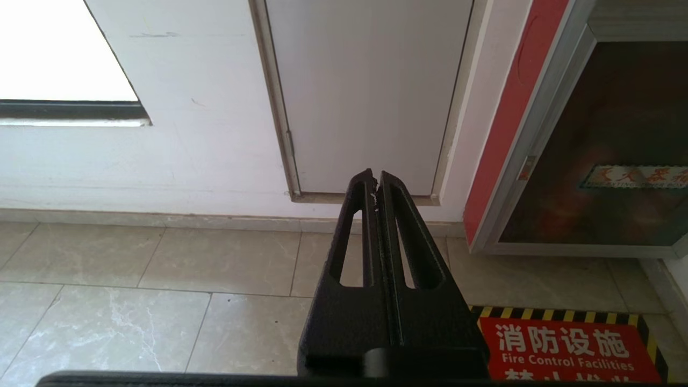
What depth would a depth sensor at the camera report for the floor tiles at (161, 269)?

roughly 136.7 centimeters

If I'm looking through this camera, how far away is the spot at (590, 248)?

roughly 115.1 centimeters

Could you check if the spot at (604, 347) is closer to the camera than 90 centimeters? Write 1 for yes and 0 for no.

0

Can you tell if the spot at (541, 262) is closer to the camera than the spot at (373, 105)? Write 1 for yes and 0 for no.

0

